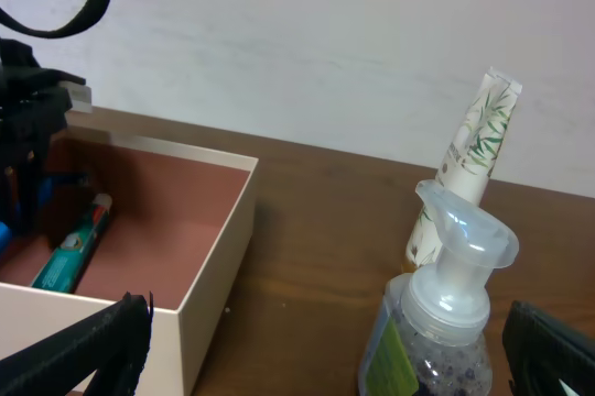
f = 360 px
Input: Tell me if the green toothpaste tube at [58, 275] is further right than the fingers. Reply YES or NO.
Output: NO.
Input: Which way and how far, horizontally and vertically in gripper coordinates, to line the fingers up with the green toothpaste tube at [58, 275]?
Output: Left: 211 mm / down: 101 mm.
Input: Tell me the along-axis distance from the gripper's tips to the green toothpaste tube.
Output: 154 mm.
